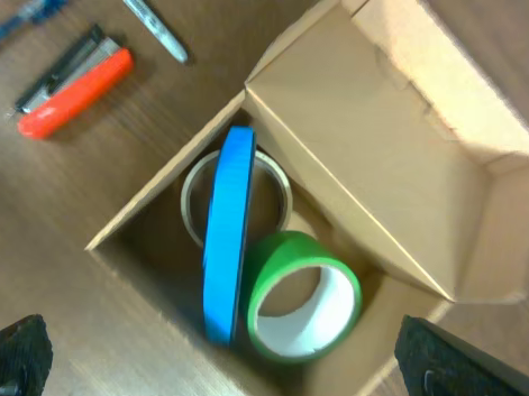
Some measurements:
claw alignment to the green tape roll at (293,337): Right: 0.05 metres, then down: 0.15 metres.
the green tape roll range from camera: 0.29 metres.
